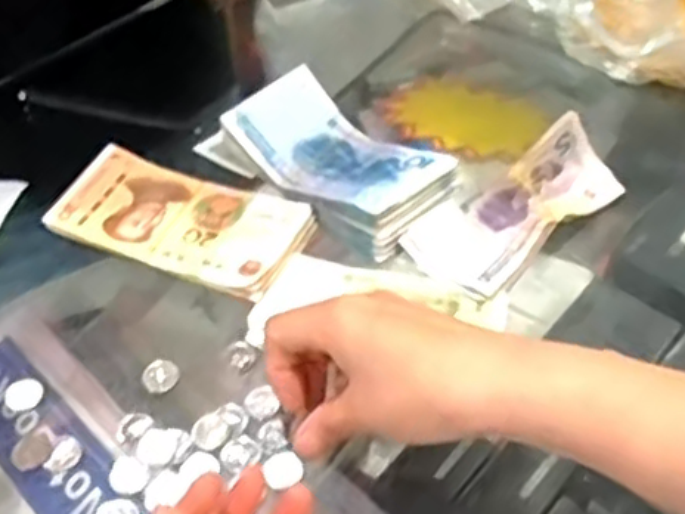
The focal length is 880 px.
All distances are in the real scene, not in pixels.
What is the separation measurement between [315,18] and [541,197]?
3.994 ft

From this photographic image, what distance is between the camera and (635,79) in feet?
2.005

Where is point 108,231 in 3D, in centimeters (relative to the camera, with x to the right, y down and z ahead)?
(-13.7, -1.5, 51.5)

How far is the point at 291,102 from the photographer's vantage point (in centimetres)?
56.1

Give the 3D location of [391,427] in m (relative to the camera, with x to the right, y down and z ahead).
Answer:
(0.021, 0.072, 0.371)

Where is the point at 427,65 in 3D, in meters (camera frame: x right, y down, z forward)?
(0.102, -0.229, 1.047)

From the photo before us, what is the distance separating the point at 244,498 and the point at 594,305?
284 mm

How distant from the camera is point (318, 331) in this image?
1.274ft

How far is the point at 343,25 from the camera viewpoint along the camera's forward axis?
162.5 centimetres

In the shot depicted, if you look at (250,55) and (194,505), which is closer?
(194,505)

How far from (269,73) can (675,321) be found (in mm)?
1384

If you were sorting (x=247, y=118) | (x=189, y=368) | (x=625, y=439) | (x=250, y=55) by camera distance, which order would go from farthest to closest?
1. (x=250, y=55)
2. (x=189, y=368)
3. (x=247, y=118)
4. (x=625, y=439)

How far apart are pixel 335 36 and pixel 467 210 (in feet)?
3.924

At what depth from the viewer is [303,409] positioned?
41.8 cm

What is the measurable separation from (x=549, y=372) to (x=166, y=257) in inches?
9.67

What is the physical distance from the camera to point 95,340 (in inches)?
27.03

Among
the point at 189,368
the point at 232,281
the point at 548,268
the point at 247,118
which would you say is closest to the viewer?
the point at 232,281

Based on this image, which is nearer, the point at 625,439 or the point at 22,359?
the point at 625,439

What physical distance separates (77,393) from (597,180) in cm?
37.4

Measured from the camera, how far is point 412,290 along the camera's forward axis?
482mm

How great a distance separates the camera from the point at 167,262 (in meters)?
0.501

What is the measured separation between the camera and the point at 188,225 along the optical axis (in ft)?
1.691
